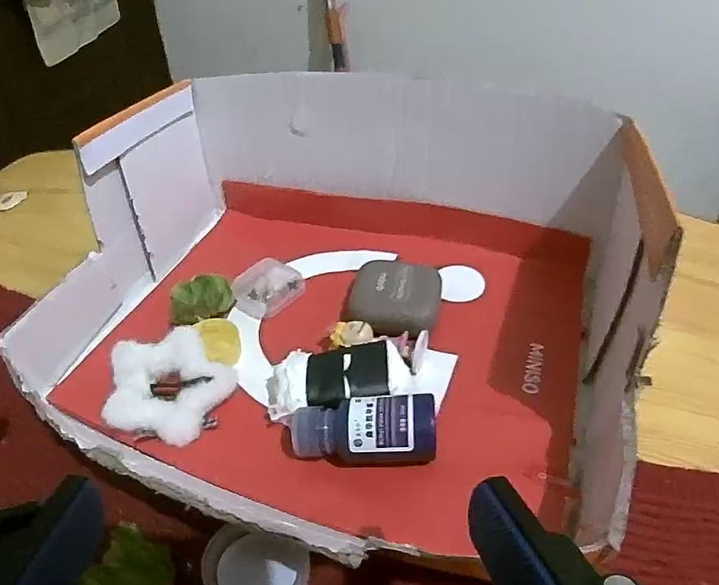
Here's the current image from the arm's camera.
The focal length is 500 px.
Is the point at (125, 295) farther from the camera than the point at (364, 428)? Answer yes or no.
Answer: yes
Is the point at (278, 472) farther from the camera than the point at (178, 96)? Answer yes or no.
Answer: no
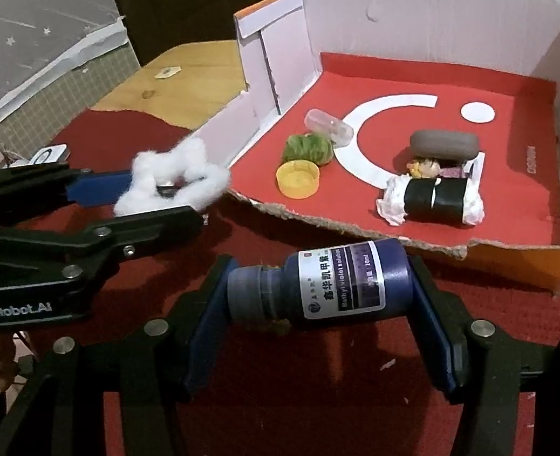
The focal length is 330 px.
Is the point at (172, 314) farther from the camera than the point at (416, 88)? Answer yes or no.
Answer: no
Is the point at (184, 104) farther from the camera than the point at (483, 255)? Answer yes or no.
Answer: yes
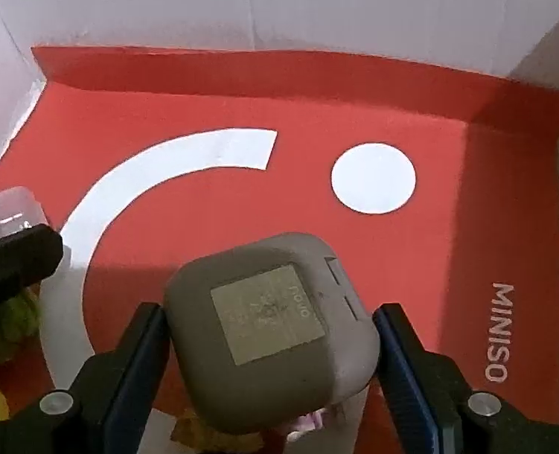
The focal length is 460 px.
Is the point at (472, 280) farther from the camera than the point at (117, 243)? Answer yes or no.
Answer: no
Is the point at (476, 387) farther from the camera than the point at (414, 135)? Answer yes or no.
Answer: no
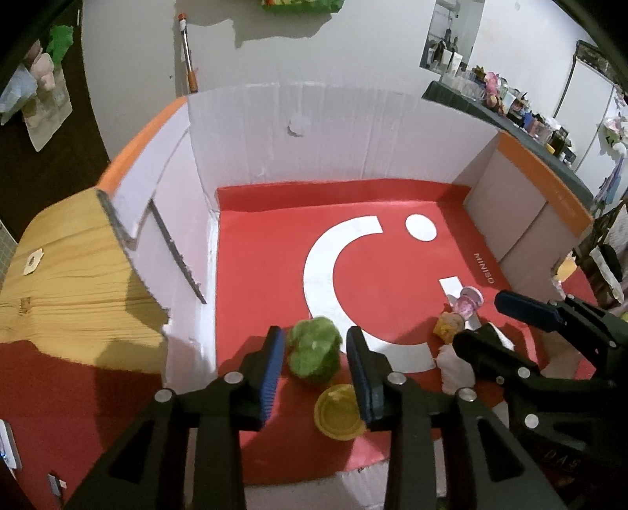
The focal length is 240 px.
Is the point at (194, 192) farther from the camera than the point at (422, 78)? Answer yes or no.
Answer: no
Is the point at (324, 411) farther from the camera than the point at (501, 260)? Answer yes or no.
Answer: no
